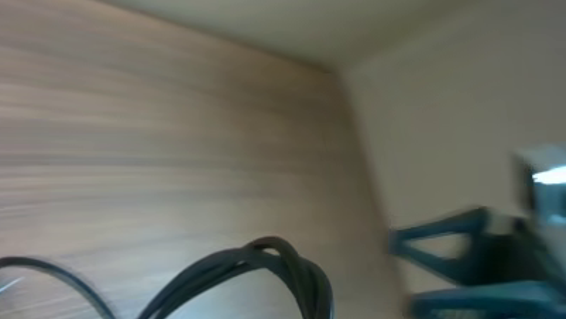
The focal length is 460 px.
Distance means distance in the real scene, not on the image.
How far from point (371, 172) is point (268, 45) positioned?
0.381 meters

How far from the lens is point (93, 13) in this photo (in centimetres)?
62.0

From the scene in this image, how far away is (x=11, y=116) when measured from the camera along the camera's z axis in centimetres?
49.5

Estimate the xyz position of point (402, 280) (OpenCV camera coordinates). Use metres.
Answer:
(0.276, 0.277, 1.015)

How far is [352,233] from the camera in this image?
3.007 feet

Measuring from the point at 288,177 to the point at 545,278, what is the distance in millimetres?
580

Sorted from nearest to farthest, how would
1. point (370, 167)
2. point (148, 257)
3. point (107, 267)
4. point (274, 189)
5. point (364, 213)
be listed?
point (107, 267) < point (148, 257) < point (274, 189) < point (364, 213) < point (370, 167)

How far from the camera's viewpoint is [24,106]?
1.670 ft

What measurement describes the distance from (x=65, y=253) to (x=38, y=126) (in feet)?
0.458

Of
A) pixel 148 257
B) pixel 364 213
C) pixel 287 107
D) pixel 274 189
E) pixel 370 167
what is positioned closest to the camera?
pixel 148 257

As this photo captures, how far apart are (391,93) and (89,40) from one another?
666 millimetres

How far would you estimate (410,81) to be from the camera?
1.024 meters

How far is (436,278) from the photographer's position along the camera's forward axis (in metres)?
1.002

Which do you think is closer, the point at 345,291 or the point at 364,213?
the point at 345,291

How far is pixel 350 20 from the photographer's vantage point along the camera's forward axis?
0.888 metres

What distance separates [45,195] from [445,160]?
30.49 inches

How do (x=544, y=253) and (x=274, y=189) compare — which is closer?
(x=544, y=253)

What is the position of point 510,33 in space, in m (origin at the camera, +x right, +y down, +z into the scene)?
(0.455, -0.253, 0.897)

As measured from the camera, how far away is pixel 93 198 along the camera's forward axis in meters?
0.531

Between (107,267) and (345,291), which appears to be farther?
(345,291)

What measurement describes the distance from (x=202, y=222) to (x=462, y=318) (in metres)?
0.436

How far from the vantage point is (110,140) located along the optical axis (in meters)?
0.573

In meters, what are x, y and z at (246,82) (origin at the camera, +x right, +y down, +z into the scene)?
(-0.061, -0.132, 0.815)
